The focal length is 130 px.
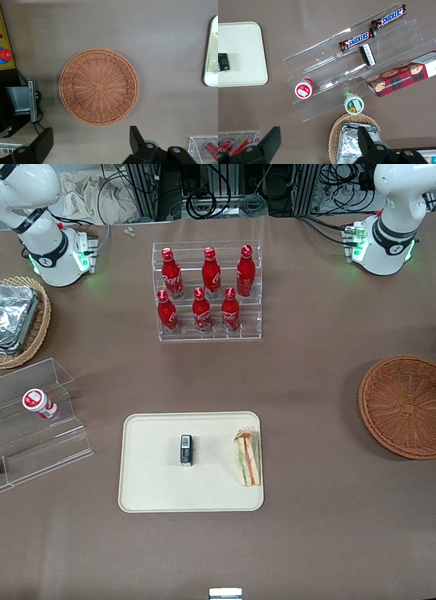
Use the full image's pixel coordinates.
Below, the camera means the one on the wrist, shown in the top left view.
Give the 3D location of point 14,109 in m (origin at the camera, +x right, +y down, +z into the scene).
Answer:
(-0.354, 0.094, 0.487)

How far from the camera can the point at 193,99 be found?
1.791 feet

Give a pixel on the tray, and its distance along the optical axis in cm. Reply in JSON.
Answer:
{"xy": [211, 51], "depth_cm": 49.7}

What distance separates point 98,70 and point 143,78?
180 millimetres

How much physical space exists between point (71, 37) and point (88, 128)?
37.8 centimetres

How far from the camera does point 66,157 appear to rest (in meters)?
0.613

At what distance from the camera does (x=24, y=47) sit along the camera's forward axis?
0.506m

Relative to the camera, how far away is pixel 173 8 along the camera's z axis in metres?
0.472

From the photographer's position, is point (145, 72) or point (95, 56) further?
point (145, 72)

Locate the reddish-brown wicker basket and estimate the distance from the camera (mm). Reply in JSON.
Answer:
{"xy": [98, 85], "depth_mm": 519}

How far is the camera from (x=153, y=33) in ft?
1.609

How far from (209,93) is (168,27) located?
32.0cm

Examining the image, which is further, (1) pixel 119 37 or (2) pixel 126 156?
(2) pixel 126 156

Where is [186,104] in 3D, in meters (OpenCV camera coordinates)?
(0.320, 0.086, 0.551)

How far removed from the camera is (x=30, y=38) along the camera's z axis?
19.61 inches

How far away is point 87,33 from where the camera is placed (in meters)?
0.493

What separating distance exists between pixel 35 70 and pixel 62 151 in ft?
1.244

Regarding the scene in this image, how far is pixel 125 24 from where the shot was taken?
0.485 metres

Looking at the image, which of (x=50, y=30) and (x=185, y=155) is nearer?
(x=185, y=155)
